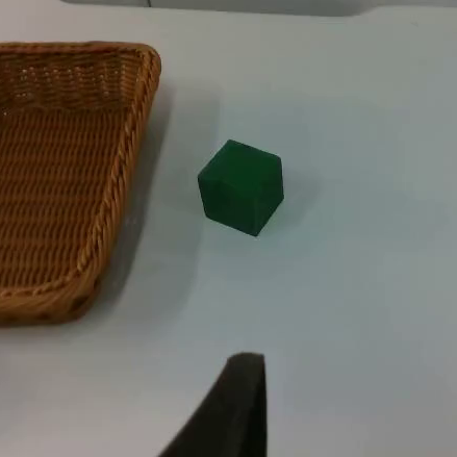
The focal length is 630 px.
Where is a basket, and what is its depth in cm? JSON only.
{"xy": [54, 113], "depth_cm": 61.1}
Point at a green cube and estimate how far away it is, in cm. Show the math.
Pixel: (242, 188)
Opposite edges: (226, 223), (255, 149)
Size in pixels = sqrt((255 - 226)^2 + (223 - 149)^2) = 79 px
Real size: about 6.5 cm
Depth = focal length * real size / size in pixels = 630 * 6.5 / 79 = 51.8 cm
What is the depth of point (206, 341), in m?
0.45
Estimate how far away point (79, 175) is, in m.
0.56
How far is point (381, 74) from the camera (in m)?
0.65
